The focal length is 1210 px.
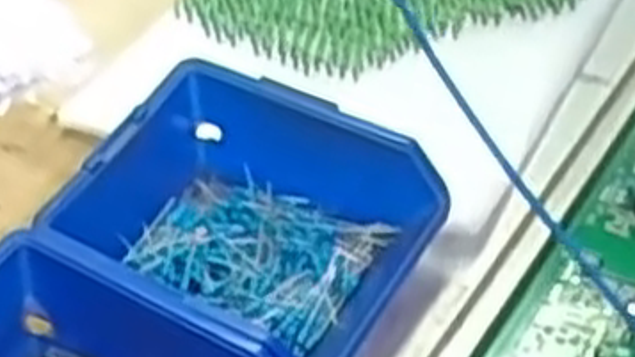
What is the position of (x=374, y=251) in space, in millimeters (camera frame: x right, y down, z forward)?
(23, 31, 518)

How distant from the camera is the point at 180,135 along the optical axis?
55.0 cm

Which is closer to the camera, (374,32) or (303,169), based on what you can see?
(303,169)

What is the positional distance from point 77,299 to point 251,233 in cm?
9.0

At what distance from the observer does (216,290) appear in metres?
0.508

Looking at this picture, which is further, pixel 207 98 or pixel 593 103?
pixel 593 103

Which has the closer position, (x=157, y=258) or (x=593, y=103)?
(x=157, y=258)

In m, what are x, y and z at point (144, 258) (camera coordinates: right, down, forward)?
(-0.074, 0.034, 0.513)

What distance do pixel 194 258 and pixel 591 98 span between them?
21.3cm

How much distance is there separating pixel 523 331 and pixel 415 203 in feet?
0.218

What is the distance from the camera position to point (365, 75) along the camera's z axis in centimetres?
62.5

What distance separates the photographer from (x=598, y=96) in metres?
0.599

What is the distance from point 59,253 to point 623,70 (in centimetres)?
30.1

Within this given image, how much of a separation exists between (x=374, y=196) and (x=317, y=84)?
0.397 ft

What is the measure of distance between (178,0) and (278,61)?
7.4 centimetres

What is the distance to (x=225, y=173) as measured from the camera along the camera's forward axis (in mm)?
547

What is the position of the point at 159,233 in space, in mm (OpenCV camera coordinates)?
(-69, 24, 526)

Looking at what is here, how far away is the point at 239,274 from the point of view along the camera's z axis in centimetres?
51.3

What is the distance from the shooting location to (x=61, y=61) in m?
0.631

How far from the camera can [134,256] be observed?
510 millimetres

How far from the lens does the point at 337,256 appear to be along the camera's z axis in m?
0.512
